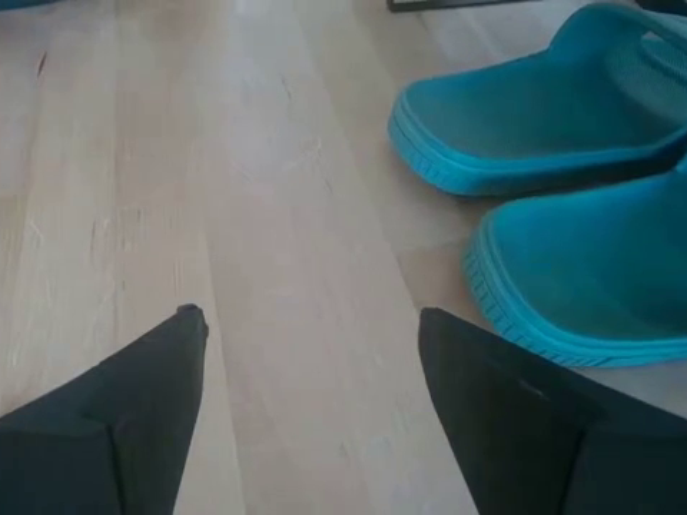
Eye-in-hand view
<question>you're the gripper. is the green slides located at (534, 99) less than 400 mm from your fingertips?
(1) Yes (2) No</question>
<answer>1</answer>
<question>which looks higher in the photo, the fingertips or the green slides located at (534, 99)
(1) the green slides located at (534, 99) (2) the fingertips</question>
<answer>1</answer>
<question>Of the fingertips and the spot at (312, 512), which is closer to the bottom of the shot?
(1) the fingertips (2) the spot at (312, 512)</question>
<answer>2</answer>
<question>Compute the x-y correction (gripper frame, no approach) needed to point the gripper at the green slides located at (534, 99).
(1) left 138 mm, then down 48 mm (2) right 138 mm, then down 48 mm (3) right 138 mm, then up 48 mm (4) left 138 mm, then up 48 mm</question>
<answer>3</answer>
